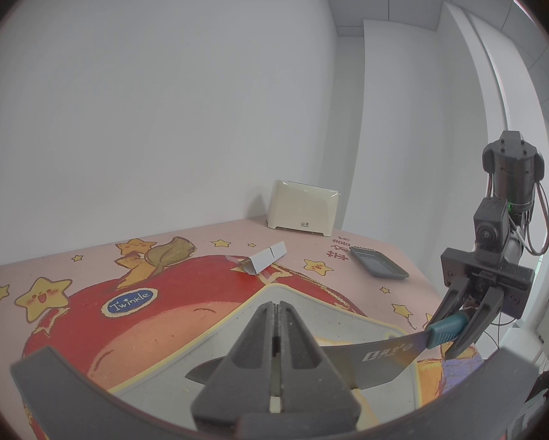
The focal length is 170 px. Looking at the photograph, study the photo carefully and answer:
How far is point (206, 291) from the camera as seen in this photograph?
0.189m

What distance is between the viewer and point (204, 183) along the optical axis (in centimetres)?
40.3

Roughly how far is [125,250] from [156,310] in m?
0.158

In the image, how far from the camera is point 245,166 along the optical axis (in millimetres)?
529

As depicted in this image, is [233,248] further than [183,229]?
No

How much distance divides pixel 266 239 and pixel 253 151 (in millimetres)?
308

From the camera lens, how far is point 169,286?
0.178m

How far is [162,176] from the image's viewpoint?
0.296 metres

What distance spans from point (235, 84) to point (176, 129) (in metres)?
0.233

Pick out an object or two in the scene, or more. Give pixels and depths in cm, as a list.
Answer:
- dark rectangular plate [378, 262]: 39.2 cm
- cream toaster [303, 206]: 53.9 cm

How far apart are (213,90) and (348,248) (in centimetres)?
57.3

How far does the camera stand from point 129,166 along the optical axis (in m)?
0.228

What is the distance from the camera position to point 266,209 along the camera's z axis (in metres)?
0.721

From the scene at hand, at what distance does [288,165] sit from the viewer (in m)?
0.791

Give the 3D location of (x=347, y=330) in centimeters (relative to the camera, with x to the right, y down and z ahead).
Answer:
(8.4, 12.7, 16.0)

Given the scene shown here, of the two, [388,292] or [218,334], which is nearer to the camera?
[218,334]

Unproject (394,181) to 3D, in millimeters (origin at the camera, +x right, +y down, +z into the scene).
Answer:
(933, -303, 1105)

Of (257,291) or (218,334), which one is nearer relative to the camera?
(218,334)
